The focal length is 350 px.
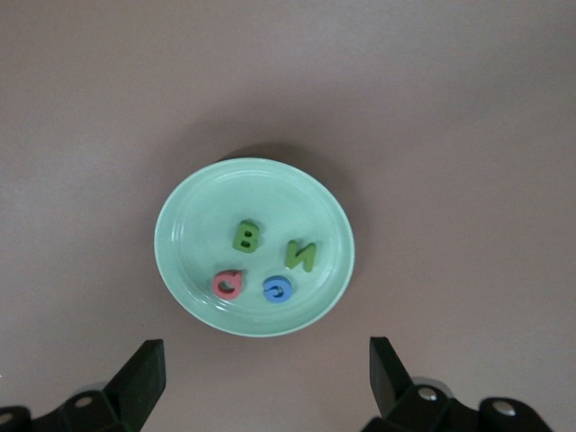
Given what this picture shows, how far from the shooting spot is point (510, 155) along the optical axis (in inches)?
12.68

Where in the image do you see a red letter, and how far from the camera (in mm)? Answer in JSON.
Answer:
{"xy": [228, 284], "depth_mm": 387}

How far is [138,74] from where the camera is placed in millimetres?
313

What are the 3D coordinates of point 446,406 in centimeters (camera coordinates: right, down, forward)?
(4.5, 5.4, 9.9)

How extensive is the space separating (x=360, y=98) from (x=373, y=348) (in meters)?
0.236

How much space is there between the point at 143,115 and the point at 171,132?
3.0 cm

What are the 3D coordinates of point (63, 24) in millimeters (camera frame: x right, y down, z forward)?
(-197, -168, 300)

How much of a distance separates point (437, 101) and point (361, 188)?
0.103 m

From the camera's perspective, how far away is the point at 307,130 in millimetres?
324

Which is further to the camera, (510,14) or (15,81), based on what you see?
(15,81)

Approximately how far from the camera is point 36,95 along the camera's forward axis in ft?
1.064

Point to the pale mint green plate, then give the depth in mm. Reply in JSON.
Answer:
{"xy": [194, 225], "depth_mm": 360}

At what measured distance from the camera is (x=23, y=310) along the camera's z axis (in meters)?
0.421

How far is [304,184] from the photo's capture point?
0.337m

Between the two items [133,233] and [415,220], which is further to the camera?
[133,233]

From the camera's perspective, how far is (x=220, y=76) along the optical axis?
0.310 meters

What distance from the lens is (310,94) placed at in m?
0.312

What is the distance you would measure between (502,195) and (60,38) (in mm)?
434

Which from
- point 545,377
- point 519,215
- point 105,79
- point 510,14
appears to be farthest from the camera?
point 545,377
